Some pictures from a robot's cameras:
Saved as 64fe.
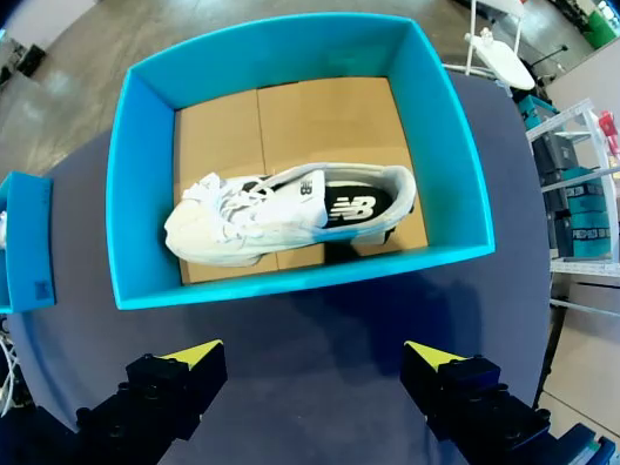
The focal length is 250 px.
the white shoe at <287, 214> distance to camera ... 216 millimetres
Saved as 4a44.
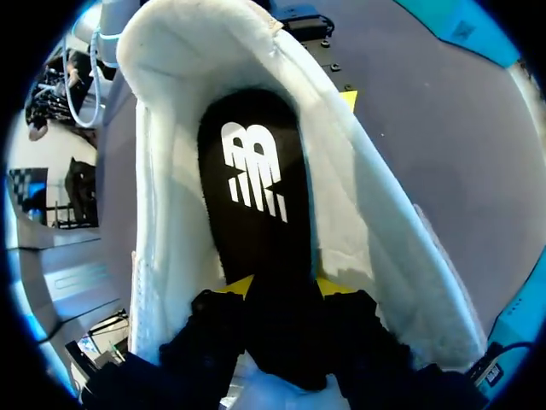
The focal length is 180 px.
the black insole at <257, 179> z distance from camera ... 90 millimetres
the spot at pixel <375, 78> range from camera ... 110 millimetres
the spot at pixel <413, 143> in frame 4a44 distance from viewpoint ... 108 millimetres
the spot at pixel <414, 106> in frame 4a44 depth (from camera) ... 105 millimetres
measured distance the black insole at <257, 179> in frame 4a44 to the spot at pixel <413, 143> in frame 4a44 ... 122 millimetres
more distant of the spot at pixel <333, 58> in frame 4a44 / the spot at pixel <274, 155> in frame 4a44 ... the spot at pixel <333, 58> in frame 4a44
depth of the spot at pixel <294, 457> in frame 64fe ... 296 millimetres
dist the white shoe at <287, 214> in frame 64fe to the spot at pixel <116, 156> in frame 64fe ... 204 millimetres
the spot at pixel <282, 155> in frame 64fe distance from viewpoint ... 335 millimetres
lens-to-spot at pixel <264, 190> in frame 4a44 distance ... 91 millimetres
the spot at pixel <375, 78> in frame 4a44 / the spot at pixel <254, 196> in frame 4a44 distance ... 145 millimetres
